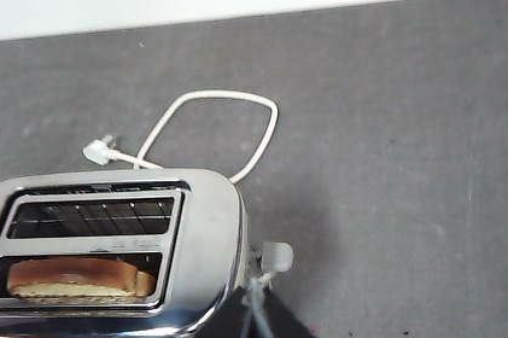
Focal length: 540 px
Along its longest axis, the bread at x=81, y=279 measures 3.9 in.
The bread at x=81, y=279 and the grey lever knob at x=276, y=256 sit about 6.1 in from each other.
